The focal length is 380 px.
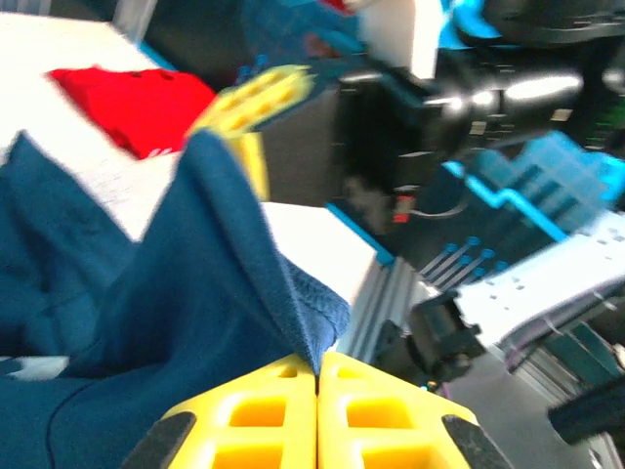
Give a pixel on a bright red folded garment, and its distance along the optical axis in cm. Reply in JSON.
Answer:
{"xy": [127, 103], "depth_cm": 54.7}

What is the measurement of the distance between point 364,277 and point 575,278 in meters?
0.33

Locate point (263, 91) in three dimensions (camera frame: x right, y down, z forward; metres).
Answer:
(-0.022, -0.064, 0.171)

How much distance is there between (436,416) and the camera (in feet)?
0.20

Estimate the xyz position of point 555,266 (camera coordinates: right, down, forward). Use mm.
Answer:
(259, 34, 402)

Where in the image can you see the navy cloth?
(176, 322)

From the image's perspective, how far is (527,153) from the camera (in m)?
0.64

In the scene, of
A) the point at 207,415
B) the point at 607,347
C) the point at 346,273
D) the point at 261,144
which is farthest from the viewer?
the point at 607,347

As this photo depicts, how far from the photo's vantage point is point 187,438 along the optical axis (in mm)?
57

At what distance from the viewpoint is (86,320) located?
0.967ft

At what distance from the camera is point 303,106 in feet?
0.50

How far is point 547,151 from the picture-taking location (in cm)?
62.5

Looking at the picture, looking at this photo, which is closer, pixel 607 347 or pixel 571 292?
pixel 571 292

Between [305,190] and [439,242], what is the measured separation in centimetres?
62.2

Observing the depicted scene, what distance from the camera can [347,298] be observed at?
1.919ft

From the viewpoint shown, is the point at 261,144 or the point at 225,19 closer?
the point at 261,144

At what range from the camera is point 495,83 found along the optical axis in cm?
18.3

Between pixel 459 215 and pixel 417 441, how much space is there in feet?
2.33

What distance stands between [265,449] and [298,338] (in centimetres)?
3.0
